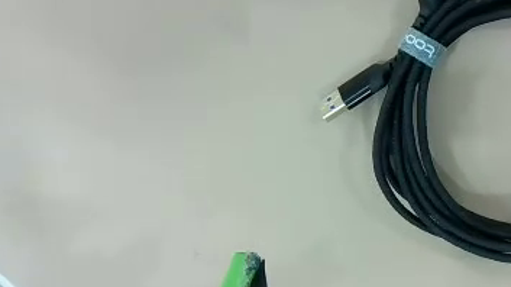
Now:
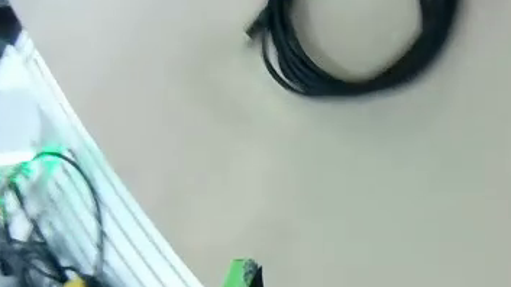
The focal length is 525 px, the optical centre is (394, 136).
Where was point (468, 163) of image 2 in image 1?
[133, 49]
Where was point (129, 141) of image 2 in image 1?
out of view
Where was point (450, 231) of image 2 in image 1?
[141, 129]
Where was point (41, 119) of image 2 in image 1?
out of view
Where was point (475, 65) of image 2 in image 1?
out of view
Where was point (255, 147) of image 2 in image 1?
out of view
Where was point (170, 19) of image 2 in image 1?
out of view
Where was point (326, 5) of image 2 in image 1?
out of view
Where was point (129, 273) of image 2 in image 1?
out of view
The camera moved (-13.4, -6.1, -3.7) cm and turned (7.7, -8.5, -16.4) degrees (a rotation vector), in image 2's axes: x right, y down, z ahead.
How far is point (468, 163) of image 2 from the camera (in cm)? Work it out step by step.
In image 1: (133, 49)
Lens distortion: too large to triangulate
Depth by eye ~ 32.2 cm
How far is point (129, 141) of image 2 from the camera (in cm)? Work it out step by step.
In image 1: out of view, so can't triangulate
Depth by eye ~ 40.7 cm
